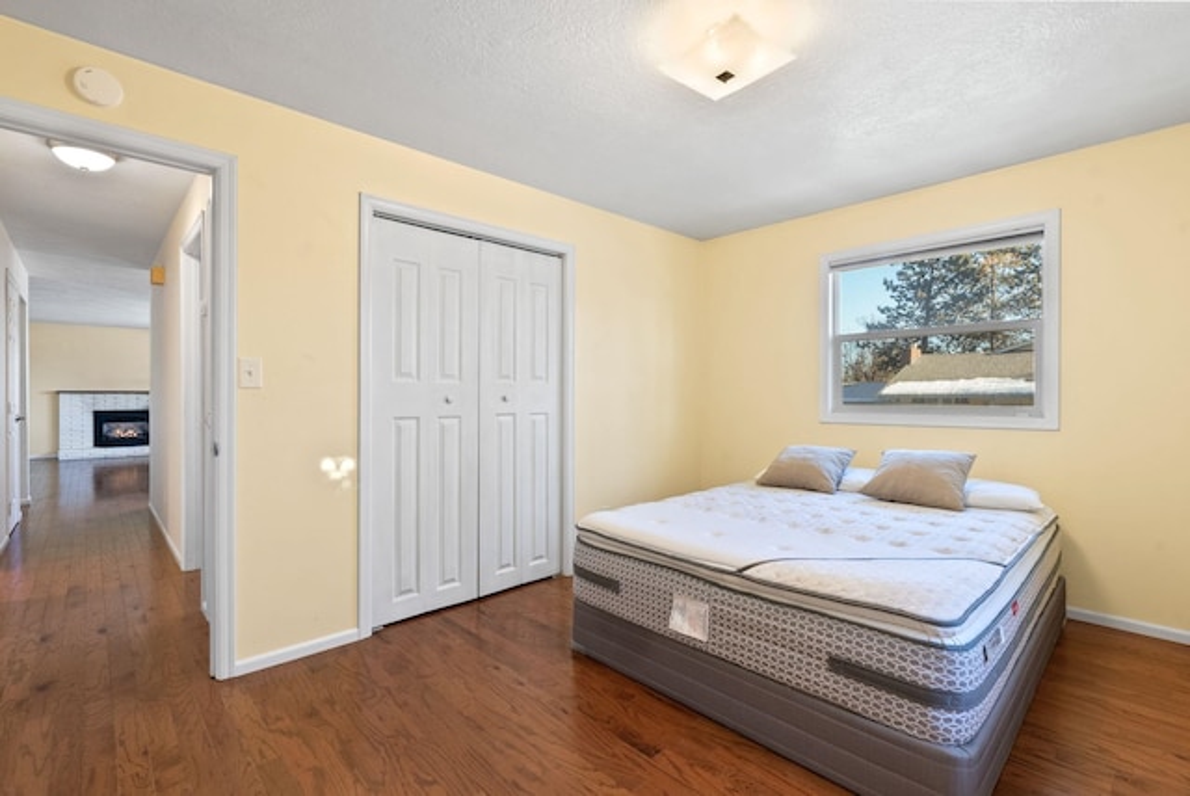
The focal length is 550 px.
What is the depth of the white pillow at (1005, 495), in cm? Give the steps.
Endpoints: (965, 493), (1042, 501)
True span ≈ 38.2 cm
Span in pixels = √((1042 - 965)² + (501 - 493)²) = 77 px
Depth = focal length · true span / span in pixels = 550 · 38.2 / 77 = 272.9 cm
